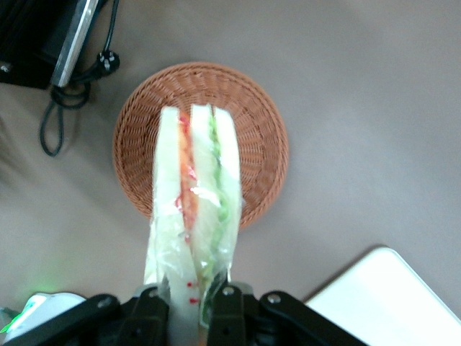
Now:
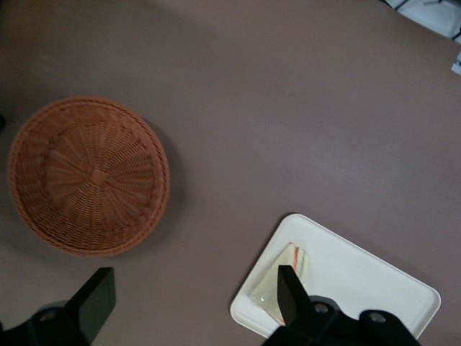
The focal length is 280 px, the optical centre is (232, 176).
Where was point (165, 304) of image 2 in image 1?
hidden
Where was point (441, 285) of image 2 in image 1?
out of view
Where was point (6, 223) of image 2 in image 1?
[89, 169]
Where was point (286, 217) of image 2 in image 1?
[377, 248]
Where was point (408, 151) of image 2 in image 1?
out of view
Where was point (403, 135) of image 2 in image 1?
out of view
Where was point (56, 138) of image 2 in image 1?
[170, 97]
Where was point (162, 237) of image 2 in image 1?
[245, 230]
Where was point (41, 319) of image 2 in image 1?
on the gripper
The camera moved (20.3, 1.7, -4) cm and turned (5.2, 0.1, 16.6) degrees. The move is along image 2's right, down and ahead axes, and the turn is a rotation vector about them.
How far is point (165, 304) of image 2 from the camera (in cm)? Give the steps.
In image 1: hidden, so can't triangulate
Estimated depth ~ 58.7 cm
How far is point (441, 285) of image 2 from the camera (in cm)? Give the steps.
In image 1: out of view, so can't triangulate
Estimated depth ~ 57.3 cm
